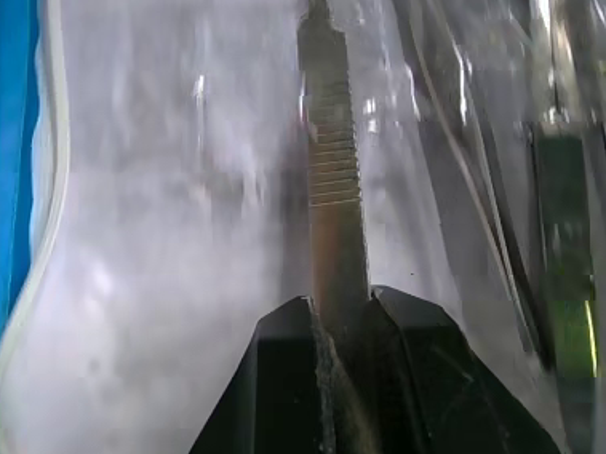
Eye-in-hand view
Ranking the slim scalpel-like instrument @ (326, 154) and the point at (518, 147) by depth, the farther comes out as the point at (518, 147).
As for the point at (525, 296) and the point at (374, 10), the farther away is the point at (374, 10).
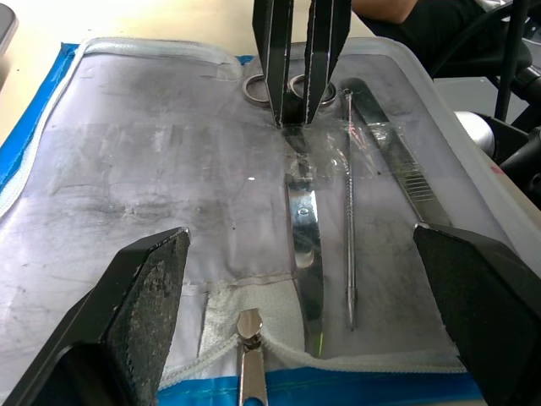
Ranking the point at (156, 24) and the thin probe @ (348, 227) by depth, the farther comes out as the point at (156, 24).
As for the point at (382, 131) and the point at (197, 292), the farther away is the point at (382, 131).
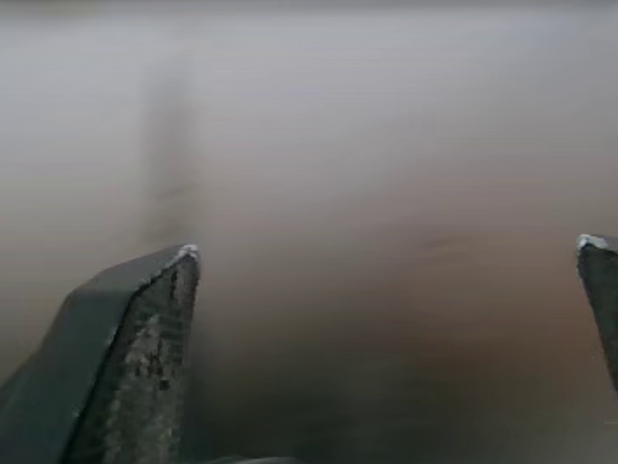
Ranking the point at (100, 400) and the point at (168, 293) by depth, the farther comes out as the point at (168, 293).
As for the point at (596, 256) and the point at (104, 394), the farther away is the point at (596, 256).
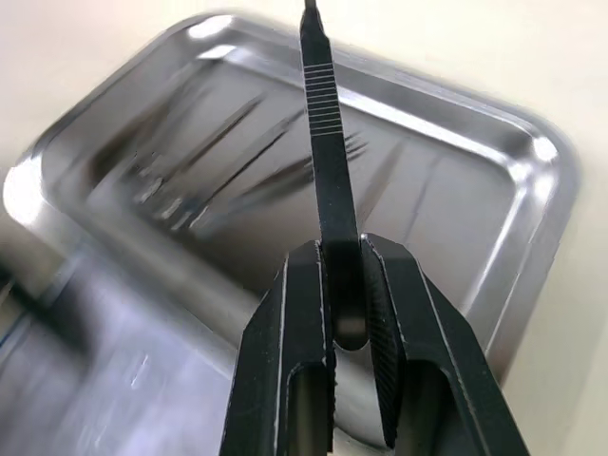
Ranking the slim dark scalpel handle @ (323, 124) and the point at (378, 104) by depth, the farther comes out as the point at (378, 104).
As for the point at (420, 142) and the point at (93, 390), the farther away is the point at (420, 142).
